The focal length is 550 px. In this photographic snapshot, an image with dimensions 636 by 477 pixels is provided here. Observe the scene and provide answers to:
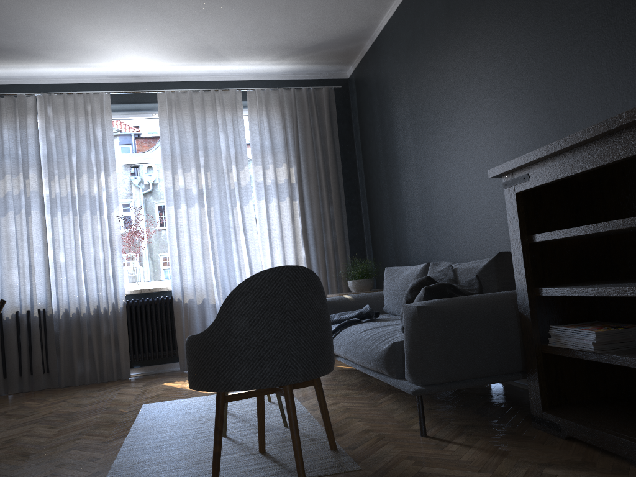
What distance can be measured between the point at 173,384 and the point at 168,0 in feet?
10.1

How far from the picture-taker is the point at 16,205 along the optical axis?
5131mm

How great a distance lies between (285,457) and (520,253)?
135 centimetres

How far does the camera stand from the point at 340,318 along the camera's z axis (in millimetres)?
4022

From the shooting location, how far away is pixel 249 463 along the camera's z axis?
7.62ft

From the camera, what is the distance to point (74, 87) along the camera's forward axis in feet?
18.0

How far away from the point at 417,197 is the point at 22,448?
3.23 meters

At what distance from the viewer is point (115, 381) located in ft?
16.8

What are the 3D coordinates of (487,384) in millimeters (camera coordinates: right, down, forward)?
(768, 621, 2500)

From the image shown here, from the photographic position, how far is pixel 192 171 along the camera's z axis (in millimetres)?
5498

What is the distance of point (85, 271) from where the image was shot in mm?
5167

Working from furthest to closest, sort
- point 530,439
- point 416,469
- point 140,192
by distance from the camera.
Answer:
point 140,192
point 530,439
point 416,469

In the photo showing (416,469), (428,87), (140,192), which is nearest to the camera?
(416,469)

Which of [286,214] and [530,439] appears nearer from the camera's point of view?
[530,439]

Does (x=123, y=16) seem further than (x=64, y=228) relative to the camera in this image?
No

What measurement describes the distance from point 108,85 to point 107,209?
4.31 feet

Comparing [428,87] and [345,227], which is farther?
[345,227]

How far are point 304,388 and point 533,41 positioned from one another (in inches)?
102

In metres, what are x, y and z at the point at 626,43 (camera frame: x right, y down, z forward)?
(1.28, -0.85, 2.29)

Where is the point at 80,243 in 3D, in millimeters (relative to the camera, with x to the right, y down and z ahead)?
(-2253, -33, 5223)

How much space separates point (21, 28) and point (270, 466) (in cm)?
407

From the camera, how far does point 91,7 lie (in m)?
4.23

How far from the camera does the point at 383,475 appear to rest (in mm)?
2038
